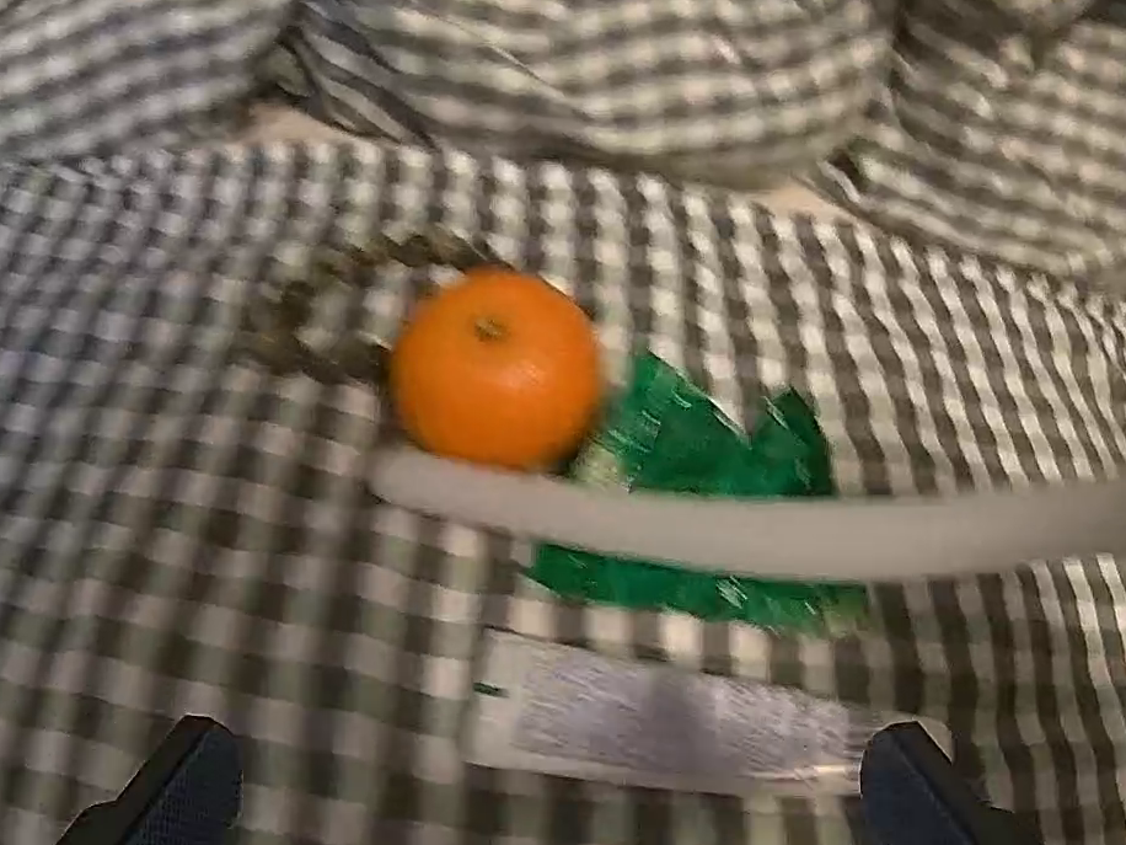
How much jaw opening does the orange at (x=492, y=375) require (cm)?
5.5 cm
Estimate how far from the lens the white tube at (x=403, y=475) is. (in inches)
7.7 in
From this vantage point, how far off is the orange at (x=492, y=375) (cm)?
18.5 cm
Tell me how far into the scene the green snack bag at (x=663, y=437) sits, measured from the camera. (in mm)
195 mm
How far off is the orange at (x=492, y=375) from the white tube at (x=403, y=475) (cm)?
3.5 cm
